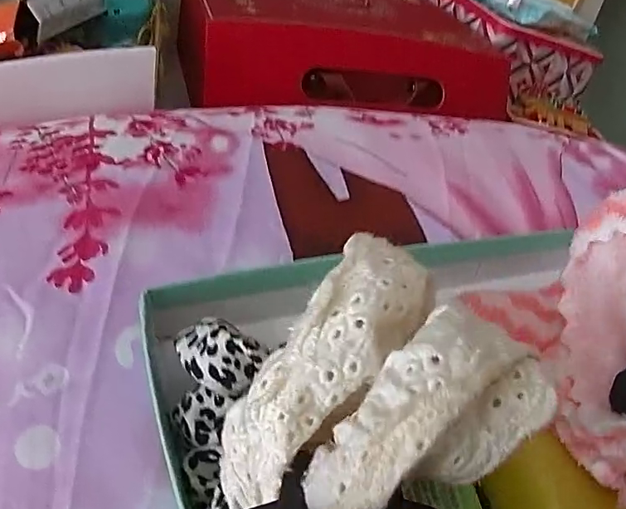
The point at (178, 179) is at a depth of 29.3 cm.
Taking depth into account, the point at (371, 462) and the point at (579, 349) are 9.8 cm apart.
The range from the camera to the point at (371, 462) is 8.4 cm.
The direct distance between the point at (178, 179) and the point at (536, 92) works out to 53.2 cm.
